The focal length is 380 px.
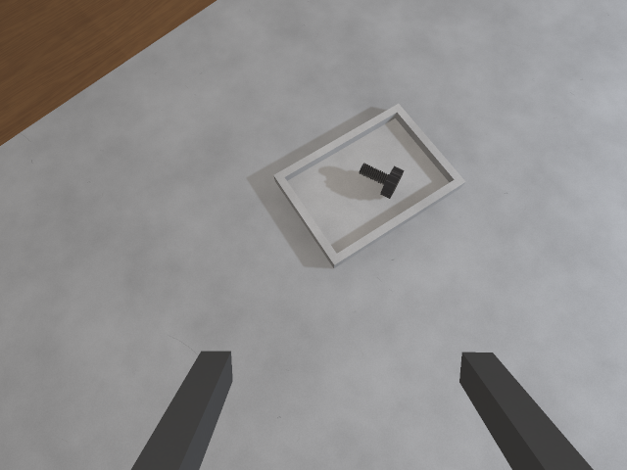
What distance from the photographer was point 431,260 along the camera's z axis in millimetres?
288

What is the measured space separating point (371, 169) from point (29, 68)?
6.025 feet

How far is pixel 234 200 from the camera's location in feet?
1.010

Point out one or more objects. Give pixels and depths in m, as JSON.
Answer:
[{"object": "tray", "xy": [356, 199], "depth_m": 0.302}, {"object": "bolt", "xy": [383, 178], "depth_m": 0.291}]

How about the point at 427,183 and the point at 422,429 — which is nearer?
the point at 422,429

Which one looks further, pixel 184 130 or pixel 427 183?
pixel 184 130

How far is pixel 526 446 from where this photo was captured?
0.325 ft

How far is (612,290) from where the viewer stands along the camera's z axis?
27.8 centimetres

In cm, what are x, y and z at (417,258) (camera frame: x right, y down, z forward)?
(8.0, 1.8, 28.9)

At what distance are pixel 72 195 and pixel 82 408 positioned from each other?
0.166m

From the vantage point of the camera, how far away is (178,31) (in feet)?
1.196

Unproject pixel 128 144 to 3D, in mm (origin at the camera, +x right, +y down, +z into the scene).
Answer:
(-159, -78, 327)

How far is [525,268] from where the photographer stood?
285 mm

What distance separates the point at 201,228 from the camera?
0.987ft

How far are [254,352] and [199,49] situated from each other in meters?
0.280

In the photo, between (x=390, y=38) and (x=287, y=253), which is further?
(x=390, y=38)

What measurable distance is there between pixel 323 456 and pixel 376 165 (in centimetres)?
21.6

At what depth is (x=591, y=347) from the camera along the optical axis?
0.266 meters
